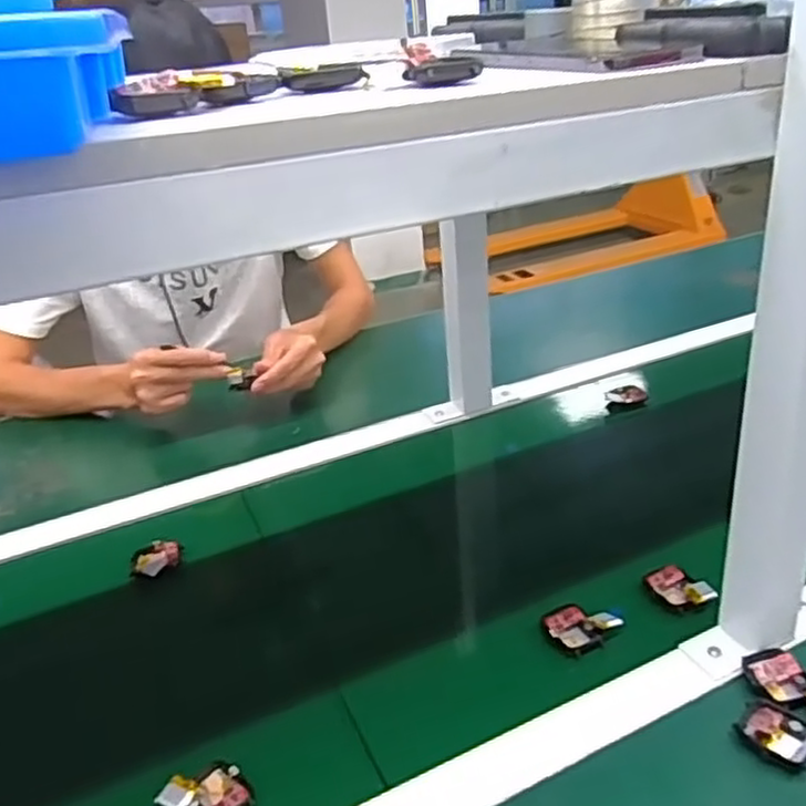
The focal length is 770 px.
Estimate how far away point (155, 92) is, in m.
0.336
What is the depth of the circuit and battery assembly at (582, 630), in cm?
60.2
